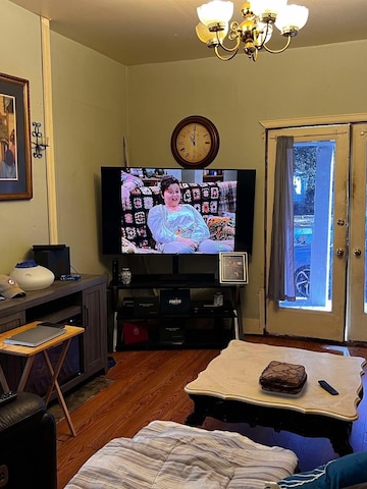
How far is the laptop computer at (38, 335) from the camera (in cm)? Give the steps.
Endpoints: (4, 342), (65, 330)
Actual size: about 33.4 cm
Apparent size = sqrt((65 - 4)^2 + (342 - 330)^2) = 62 px
Focal length: about 460 px
Distance from the camera = focal length * actual size / apparent size = 460 * 33.4 / 62 = 247.8 cm
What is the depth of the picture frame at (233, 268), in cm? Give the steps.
Endpoints: (233, 251), (233, 284)
Actual size: about 29.8 cm
Apparent size = 284 - 251 = 33 px
Distance from the camera = focal length * actual size / apparent size = 460 * 29.8 / 33 = 415.4 cm
